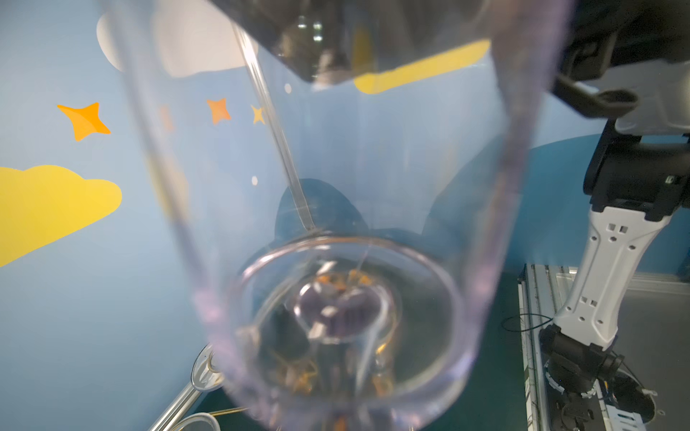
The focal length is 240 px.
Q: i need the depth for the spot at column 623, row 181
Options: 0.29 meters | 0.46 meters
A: 0.29 meters
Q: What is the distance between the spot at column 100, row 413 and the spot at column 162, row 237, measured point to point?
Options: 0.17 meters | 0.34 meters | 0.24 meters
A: 0.34 meters
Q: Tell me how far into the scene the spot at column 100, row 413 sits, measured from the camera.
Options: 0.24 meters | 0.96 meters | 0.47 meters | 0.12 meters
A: 0.47 meters
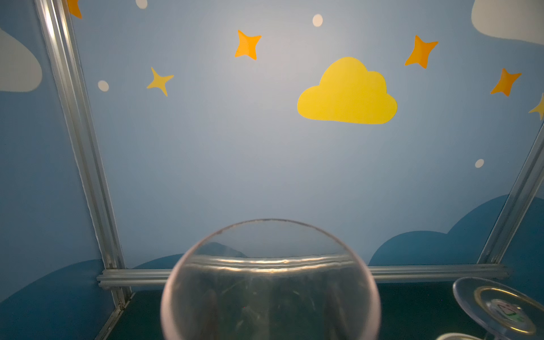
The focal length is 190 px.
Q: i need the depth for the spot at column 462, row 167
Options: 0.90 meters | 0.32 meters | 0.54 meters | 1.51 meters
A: 0.54 meters
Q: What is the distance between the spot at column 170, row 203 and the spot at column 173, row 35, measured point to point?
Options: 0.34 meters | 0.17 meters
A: 0.34 meters
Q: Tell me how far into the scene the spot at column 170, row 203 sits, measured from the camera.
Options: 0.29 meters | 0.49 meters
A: 0.49 meters
